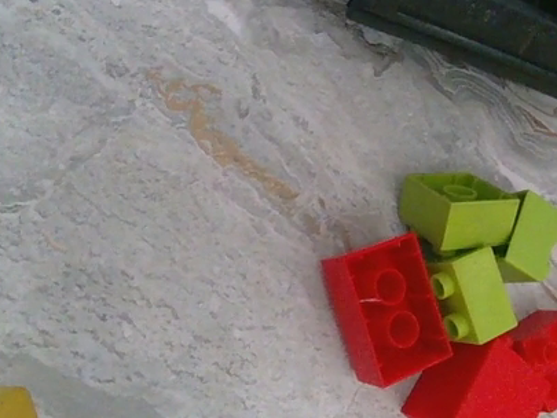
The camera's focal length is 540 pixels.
Prompt: Counting pixel rows from the top of the image, which of the lime green lego at (457, 211) or the red lego at (380, 289) has the lower row index?
Response: the lime green lego

Prompt: Is a small rightward camera yaw a good way to centre the lime green lego at (457, 211)?
Response: yes

